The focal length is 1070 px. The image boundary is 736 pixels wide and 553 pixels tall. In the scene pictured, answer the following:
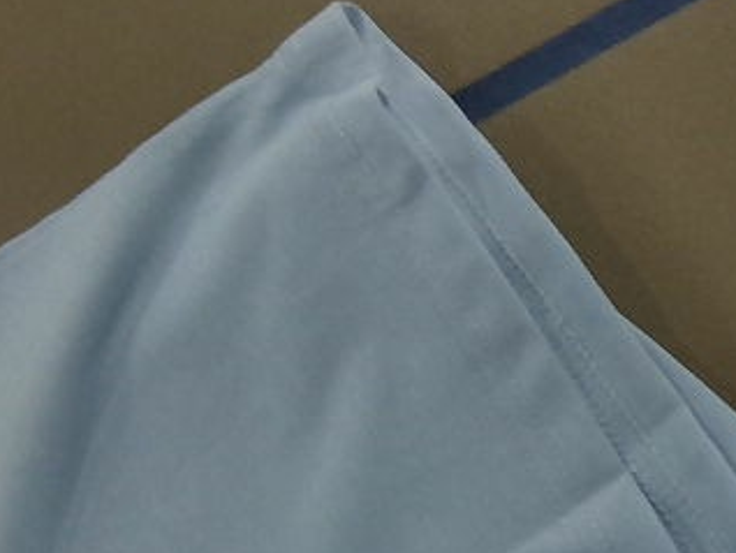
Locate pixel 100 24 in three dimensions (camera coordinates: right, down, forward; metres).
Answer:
(-0.072, -0.069, 0.296)

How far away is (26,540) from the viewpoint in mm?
283

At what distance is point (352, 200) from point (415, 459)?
65 mm

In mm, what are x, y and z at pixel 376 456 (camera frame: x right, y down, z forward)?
(2, 43, 261)

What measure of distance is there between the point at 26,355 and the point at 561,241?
5.58 inches

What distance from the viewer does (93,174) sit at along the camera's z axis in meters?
0.29

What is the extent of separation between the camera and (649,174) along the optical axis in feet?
0.83

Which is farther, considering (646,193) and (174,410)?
(174,410)

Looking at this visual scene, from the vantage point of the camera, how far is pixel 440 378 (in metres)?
0.26

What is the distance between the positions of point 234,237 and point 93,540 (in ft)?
0.27

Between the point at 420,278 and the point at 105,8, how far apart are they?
0.12m

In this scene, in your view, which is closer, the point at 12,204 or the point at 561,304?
the point at 561,304

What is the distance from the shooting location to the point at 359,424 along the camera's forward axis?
0.864 feet

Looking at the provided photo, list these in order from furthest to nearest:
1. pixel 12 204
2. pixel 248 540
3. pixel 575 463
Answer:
1. pixel 12 204
2. pixel 248 540
3. pixel 575 463

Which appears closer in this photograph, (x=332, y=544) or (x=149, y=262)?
(x=332, y=544)

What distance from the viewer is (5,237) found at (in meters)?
0.30

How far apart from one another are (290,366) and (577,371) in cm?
7.1

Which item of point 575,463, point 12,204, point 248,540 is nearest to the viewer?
point 575,463

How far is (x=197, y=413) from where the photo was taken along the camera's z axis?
27.5 centimetres

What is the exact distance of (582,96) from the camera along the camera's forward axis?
0.851ft

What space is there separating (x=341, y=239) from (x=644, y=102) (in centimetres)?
8.2

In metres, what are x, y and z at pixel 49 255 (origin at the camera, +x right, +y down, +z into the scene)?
(-0.083, -0.006, 0.290)

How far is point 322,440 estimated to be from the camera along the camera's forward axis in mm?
266
